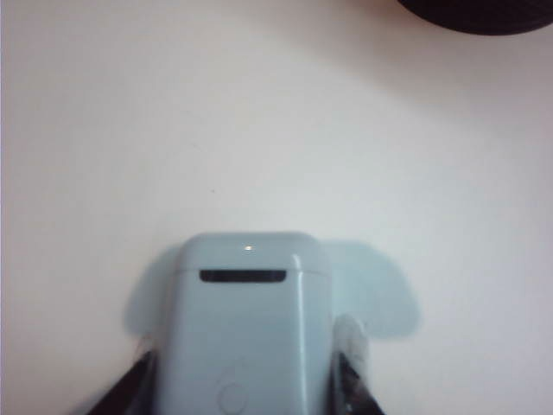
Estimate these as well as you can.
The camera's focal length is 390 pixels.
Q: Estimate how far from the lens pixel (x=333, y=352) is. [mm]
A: 92 mm
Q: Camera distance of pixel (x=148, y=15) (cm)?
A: 17.4 cm
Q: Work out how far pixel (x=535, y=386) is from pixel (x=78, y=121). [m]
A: 0.169 m
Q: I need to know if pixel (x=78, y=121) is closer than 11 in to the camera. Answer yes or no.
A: yes
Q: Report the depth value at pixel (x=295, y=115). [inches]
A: 5.7 in
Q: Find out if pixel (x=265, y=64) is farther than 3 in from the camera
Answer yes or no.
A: yes
